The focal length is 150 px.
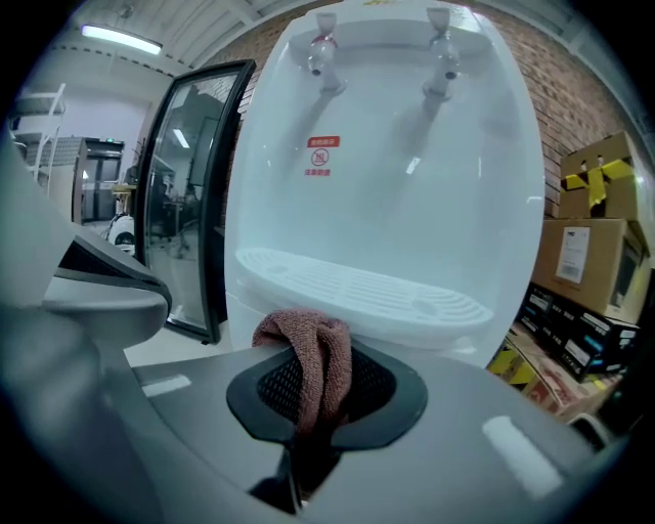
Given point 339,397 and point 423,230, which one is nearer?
point 339,397

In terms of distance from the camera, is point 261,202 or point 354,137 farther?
point 261,202

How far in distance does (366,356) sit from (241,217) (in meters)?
0.162

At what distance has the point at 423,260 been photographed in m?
0.117

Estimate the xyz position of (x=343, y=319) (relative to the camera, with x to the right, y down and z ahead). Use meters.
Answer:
(0.008, 0.034, 0.081)

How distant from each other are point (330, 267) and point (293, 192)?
8.5cm

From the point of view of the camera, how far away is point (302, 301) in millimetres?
89

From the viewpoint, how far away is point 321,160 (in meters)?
0.135

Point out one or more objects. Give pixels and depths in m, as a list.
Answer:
- folded pinkish-brown cloth (313,358): 0.069 m
- drip tray (358,291): 0.103 m

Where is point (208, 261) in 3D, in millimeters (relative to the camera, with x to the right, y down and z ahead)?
(-366, 10, 397)

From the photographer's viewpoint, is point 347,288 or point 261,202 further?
point 261,202

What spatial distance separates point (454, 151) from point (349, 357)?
0.174 meters

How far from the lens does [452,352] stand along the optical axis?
0.092 m

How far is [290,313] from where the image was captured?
0.292ft

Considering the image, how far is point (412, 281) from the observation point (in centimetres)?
12.1

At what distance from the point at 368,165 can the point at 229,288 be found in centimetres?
19.8

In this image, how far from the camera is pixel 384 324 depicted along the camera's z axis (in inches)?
3.01

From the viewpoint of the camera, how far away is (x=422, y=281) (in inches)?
4.67
